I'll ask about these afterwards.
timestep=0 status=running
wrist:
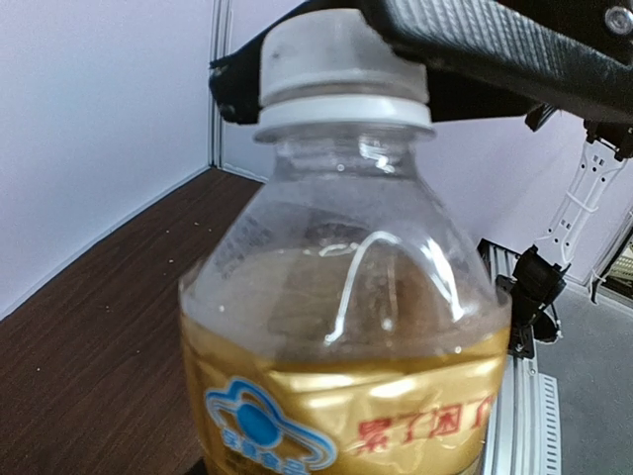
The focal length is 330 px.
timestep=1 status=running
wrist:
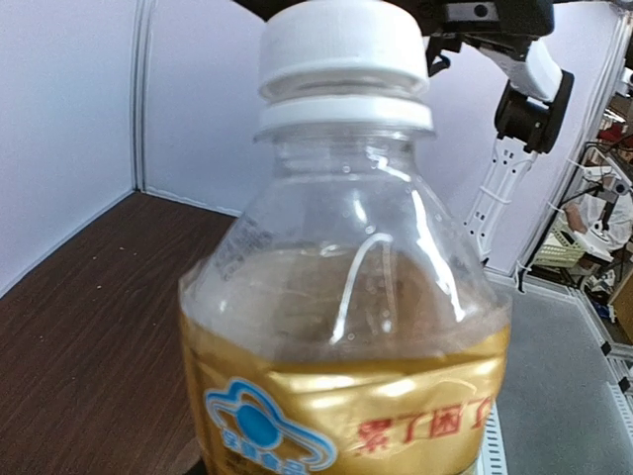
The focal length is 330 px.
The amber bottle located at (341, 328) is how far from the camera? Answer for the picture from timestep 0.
Maybe 0.051 metres.
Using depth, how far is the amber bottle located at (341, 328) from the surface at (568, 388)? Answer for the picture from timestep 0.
Just about 0.581 metres.
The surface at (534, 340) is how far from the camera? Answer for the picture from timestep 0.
Maybe 0.491 metres.
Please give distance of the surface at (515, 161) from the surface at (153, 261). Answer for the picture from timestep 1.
Roughly 0.619 metres.
